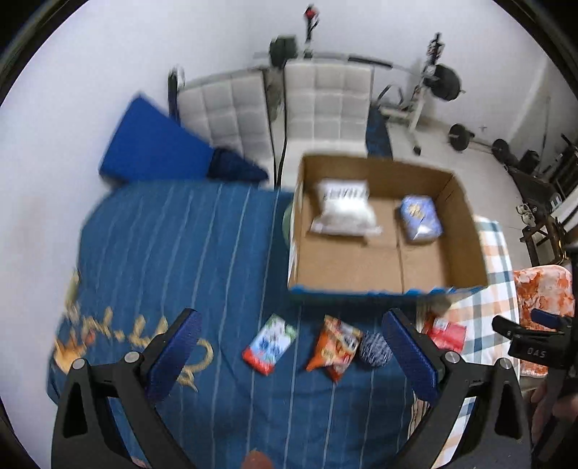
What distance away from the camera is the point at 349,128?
95.1cm

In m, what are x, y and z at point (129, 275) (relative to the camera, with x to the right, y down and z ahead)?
(-0.362, 0.069, 0.401)

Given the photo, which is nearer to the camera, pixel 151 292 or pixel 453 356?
pixel 453 356

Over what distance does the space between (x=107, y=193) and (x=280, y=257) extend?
574 millimetres

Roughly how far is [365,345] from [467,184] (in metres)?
1.96

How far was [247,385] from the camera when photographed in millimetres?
323

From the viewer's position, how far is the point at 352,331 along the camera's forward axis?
338 millimetres

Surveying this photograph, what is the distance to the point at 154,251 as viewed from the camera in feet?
1.41

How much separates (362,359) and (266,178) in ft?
2.61

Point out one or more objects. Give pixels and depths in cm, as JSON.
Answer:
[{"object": "orange snack bag", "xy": [334, 347], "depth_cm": 31.6}, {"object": "cardboard box", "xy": [466, 231], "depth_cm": 33.6}, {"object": "blue striped bedspread", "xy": [188, 252], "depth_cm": 43.2}, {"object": "white-and-red pouch", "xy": [270, 343], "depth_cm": 34.3}, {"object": "dark knit ball", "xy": [375, 349], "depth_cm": 31.1}]

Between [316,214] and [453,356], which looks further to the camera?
[316,214]

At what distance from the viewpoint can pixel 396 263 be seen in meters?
0.41

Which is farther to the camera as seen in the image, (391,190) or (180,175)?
(180,175)

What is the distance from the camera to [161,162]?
0.63 meters

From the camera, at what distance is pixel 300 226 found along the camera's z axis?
0.42 metres

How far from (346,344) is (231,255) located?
272 mm

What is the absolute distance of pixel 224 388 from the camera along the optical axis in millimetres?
319

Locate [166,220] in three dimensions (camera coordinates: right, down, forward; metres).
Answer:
(-0.290, -0.057, 0.462)
